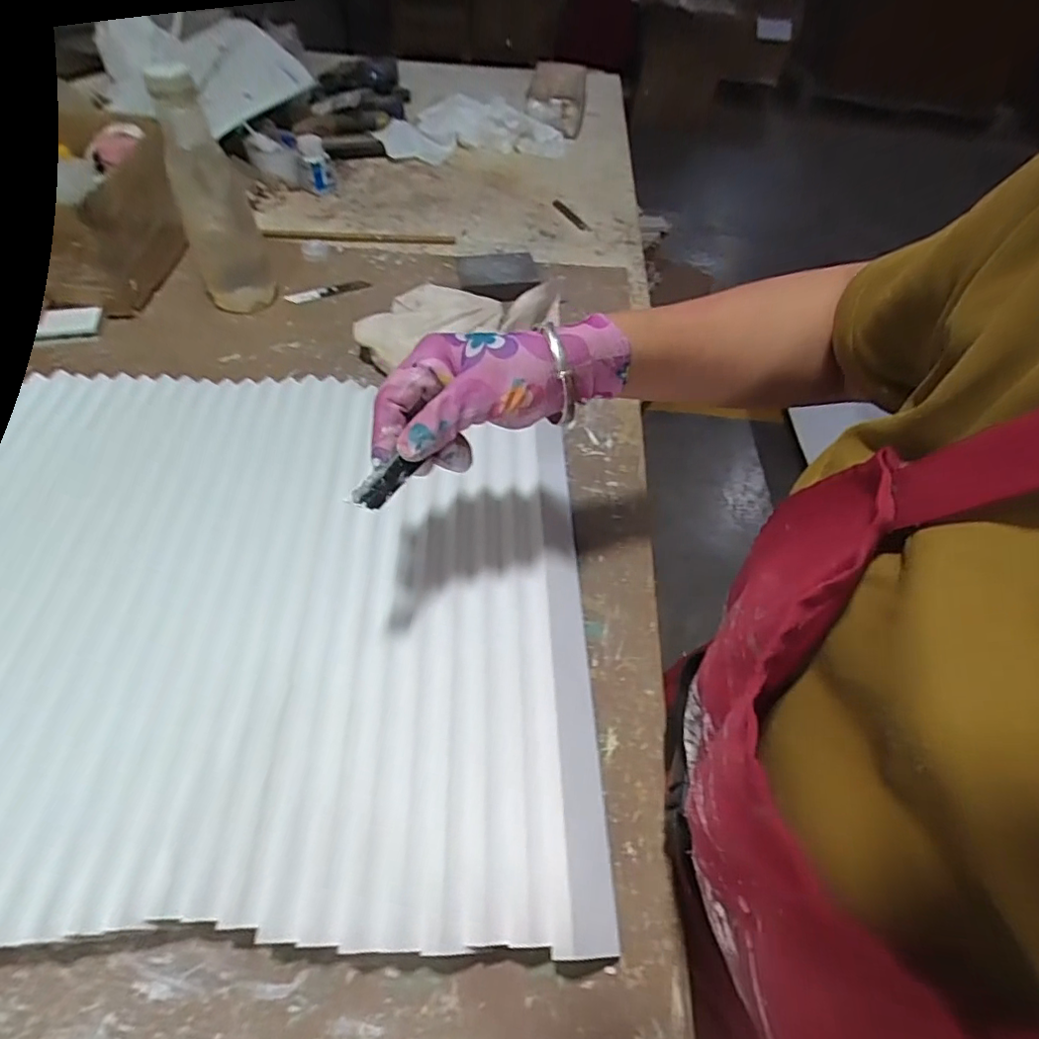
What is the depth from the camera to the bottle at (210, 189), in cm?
59.3
